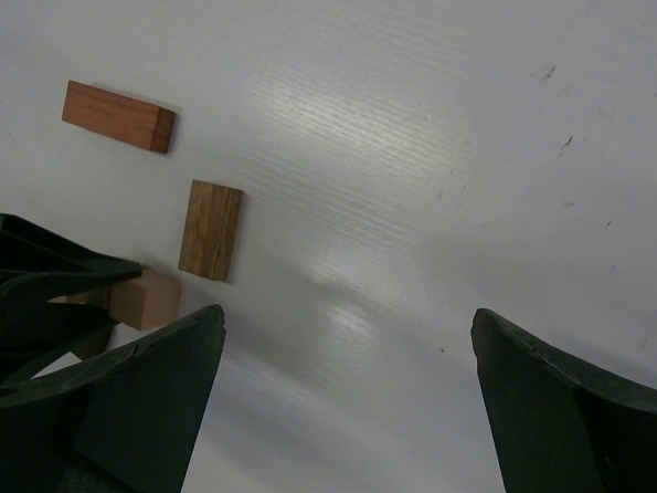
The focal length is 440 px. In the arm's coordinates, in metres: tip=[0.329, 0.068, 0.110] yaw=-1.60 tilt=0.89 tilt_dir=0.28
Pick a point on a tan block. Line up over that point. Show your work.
Tan block: at (146, 301)
Going straight down, the gripper lands at: (416, 290)
Error right in the image ~ -0.168 m
Error up in the image ~ -0.011 m
Image right, in the arm's axes = (cos(yaw), sin(yaw)) = (cos(-1.60), sin(-1.60)) = (-0.029, -1.000)
Image up, in the arm's axes = (-sin(yaw), cos(yaw)) = (1.000, -0.029)
Move = error right * image right + error up * image up = -0.168 * (-0.029, -1.000) + (-0.011) * (1.000, -0.029) = (-0.006, 0.168) m
Goal = tip + move = (0.329, 0.068) + (-0.006, 0.168) = (0.323, 0.236) m
Length of the move = sqrt((-0.006)**2 + 0.168**2) = 0.168 m
Lined up before the move (within 0.02 m)? 0.168 >= 0.02, so no
